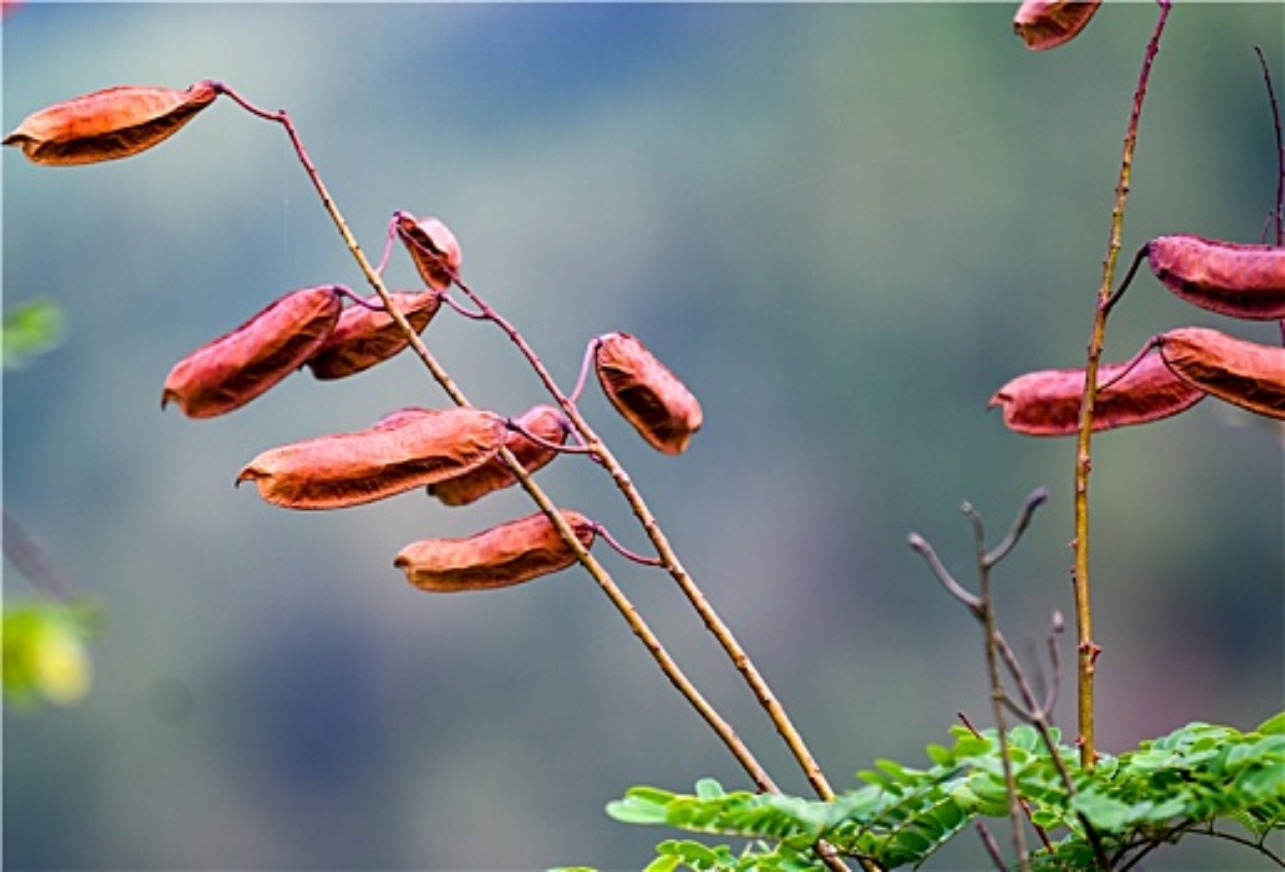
Prompt: I'm about to grab the flat seed pod at <377, 459>. How wide is it?
A: 1.6 in
B: 0.8 in
Response: B

Prompt: How long is it, the flat seed pod at <377, 459>?
A: 3.0 in
B: 0.8 in
C: 1.9 in
D: 1.2 in
Response: A

